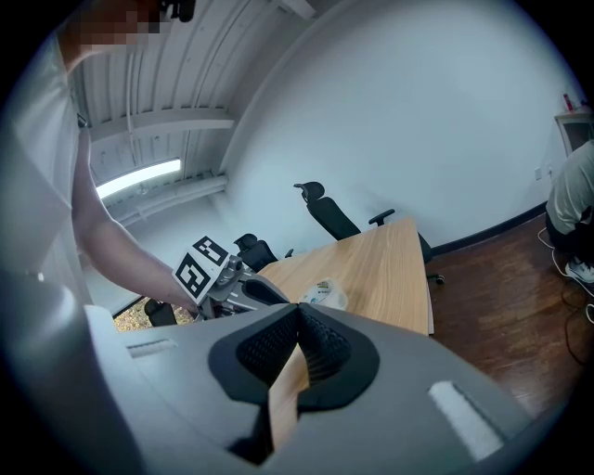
From the viewpoint of this photo, point (x=345, y=127) is 103.4 cm away.
Seen from the camera, point (x=276, y=121) lies at a depth of 132.6 cm.
Between point (x=204, y=171) and point (x=261, y=188), the one closer to the camera is point (x=261, y=188).
A straight line from point (x=204, y=171) to point (x=345, y=127) would be 264.2 cm long.
The straight-line distance between point (x=410, y=212) and point (x=276, y=121) is 168.3 cm.
distance from point (x=376, y=217) to point (x=261, y=188) is roughly 152.6 cm
From where the picture was taken, point (x=246, y=309) is about 18.4 cm away.
